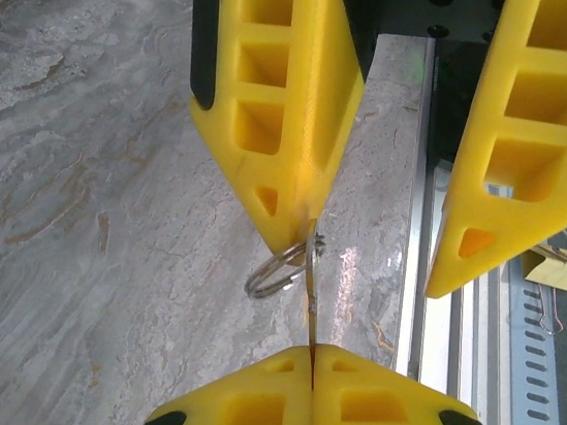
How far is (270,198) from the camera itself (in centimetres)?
8.5

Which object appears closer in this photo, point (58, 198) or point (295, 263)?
point (295, 263)

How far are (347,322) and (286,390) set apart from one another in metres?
0.199

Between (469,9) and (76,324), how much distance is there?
0.231 meters

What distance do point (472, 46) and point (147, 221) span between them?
29.6 cm

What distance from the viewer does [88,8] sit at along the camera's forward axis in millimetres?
307

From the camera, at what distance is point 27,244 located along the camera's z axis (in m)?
0.233

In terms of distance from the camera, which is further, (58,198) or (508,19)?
(58,198)

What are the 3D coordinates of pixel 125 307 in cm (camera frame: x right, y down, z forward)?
(-8.9, 5.4, 23.2)

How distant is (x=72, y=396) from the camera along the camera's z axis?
0.210 metres

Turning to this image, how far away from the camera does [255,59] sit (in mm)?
82

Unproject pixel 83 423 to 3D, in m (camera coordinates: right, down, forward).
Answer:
(-0.101, 0.107, 0.206)

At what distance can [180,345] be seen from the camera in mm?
231

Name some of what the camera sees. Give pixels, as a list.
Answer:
- key [310, 311]
- small metal ring [277, 271]

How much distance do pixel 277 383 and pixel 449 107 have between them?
0.340 m

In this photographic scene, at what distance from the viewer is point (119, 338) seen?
225 millimetres

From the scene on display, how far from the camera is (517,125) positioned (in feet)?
0.207

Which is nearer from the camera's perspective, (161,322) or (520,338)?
(161,322)
